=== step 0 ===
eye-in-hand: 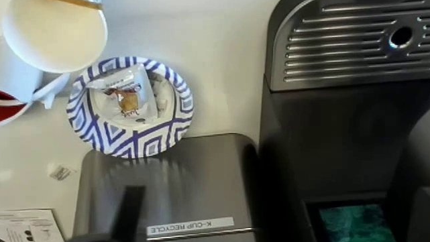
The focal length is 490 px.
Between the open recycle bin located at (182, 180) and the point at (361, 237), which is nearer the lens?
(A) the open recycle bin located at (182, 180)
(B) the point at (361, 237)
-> (B)
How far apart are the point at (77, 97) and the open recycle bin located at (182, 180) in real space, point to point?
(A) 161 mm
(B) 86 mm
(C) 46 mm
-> (A)
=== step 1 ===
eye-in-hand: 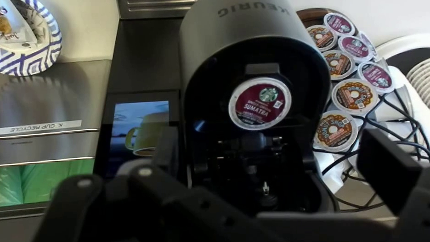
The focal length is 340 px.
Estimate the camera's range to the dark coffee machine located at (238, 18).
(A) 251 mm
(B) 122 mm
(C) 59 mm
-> (A)
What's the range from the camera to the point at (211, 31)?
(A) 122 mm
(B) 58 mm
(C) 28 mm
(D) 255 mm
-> (D)
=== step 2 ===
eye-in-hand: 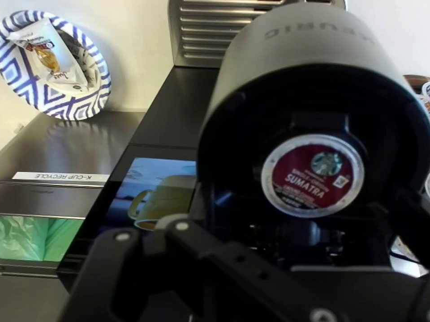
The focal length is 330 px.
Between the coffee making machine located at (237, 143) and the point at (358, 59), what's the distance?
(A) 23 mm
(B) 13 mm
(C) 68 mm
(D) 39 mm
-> (C)
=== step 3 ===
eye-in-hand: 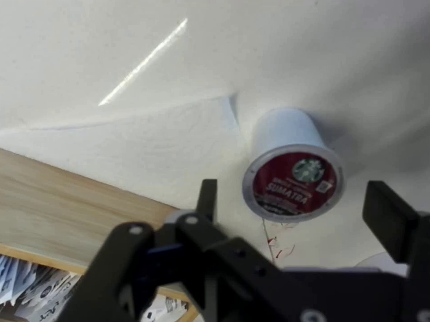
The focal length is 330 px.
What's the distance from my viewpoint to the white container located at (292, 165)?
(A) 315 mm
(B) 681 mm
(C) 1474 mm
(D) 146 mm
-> (D)
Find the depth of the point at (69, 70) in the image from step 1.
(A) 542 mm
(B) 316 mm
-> (A)
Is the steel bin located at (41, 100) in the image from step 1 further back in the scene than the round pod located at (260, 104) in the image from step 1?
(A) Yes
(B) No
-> (A)
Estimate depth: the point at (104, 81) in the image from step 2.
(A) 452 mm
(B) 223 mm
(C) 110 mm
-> (A)
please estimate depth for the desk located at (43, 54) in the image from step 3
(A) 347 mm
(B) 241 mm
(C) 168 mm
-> (C)
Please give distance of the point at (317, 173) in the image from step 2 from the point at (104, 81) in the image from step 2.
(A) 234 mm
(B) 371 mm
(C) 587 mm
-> (B)
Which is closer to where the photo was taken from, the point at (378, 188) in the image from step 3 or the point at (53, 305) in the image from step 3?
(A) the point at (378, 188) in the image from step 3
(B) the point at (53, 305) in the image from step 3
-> (A)
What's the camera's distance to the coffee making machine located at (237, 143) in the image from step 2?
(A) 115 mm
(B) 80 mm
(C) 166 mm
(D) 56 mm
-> (C)
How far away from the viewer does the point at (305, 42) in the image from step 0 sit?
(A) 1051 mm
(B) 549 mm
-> (B)
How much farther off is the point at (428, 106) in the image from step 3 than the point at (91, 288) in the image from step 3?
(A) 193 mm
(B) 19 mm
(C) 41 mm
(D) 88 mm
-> (D)
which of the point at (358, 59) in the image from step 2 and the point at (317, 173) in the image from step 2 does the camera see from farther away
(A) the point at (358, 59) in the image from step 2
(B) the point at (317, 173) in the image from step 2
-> (B)
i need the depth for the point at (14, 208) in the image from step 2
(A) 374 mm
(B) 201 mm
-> (A)
